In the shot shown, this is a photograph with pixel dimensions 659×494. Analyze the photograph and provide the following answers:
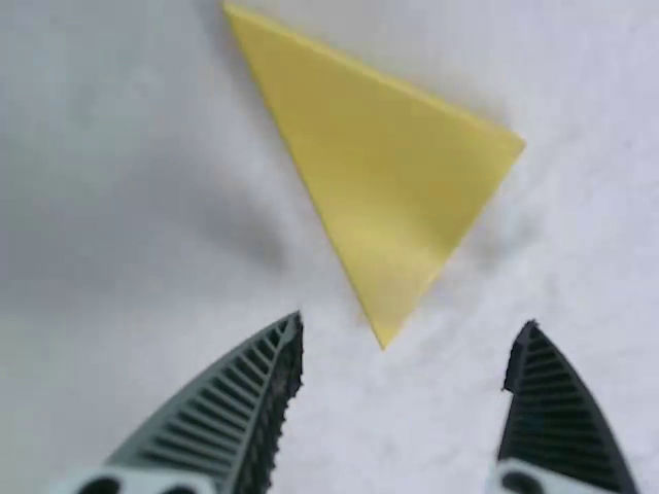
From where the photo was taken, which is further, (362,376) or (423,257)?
(362,376)

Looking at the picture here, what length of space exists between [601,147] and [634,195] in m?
0.017

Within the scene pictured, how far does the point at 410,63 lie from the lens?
10.5 cm

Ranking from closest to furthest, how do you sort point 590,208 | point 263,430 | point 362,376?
point 263,430
point 590,208
point 362,376

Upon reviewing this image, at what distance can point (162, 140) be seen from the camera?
0.376 ft

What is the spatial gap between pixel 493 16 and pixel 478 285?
0.233ft

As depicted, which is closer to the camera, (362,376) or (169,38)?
(169,38)

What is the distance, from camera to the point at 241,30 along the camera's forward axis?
98mm

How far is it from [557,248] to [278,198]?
78 millimetres

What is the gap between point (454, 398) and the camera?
0.160 m

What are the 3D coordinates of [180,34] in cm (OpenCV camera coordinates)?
(-3.2, -4.6, 10.2)

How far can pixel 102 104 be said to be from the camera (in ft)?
0.362

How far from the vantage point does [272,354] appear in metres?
0.109

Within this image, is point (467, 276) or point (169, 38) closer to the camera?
point (169, 38)

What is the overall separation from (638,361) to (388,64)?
0.410 feet

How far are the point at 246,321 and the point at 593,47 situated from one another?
11.5 centimetres

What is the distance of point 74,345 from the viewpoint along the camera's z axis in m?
0.149

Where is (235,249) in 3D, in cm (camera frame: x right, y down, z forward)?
(-2.6, 0.1, 13.1)

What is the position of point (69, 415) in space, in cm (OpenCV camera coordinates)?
(-9.3, 6.0, 16.7)

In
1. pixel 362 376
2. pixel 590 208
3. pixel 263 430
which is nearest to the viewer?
pixel 263 430

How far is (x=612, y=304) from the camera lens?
0.454 ft

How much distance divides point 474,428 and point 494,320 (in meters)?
0.050

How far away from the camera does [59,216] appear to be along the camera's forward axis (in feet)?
0.412
